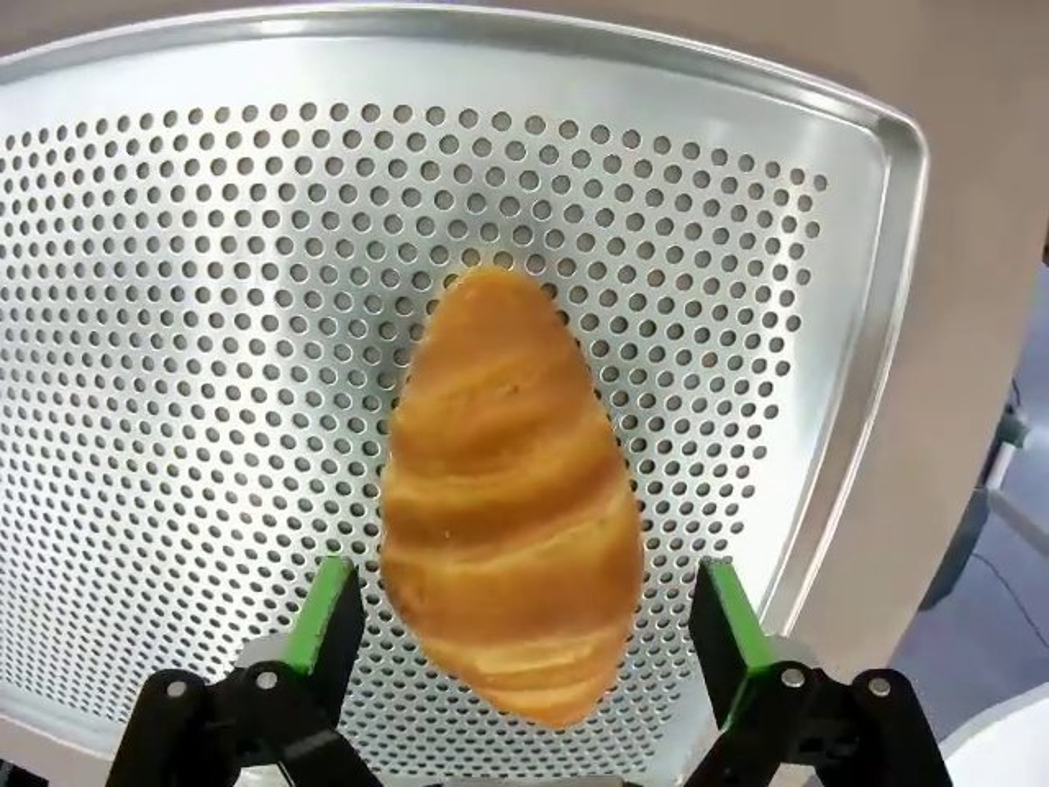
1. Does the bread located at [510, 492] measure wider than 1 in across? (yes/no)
yes
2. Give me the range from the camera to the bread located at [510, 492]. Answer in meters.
0.128
